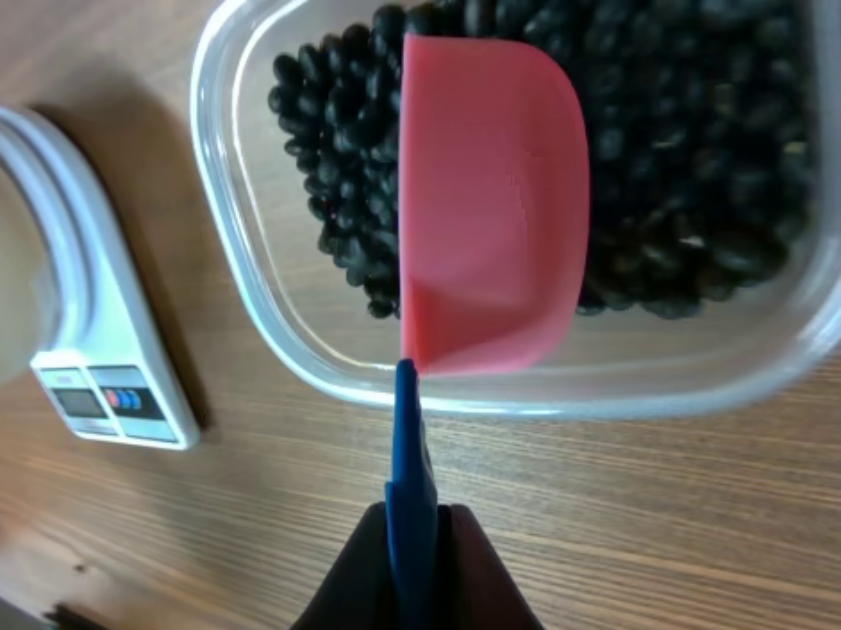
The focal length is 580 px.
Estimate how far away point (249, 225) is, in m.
0.174
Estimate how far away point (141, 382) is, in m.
0.340
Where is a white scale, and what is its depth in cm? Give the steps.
Location: (104, 372)
Endpoints: (0, 107), (134, 446)
Apparent span = sqrt((134 - 0)^2 + (446 - 107)^2) = 365 px
Real span: about 21.7 cm
Distance = focal length * real span / apparent span = 580 * 21.7 / 365 = 34.5 cm
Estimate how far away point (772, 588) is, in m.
0.199
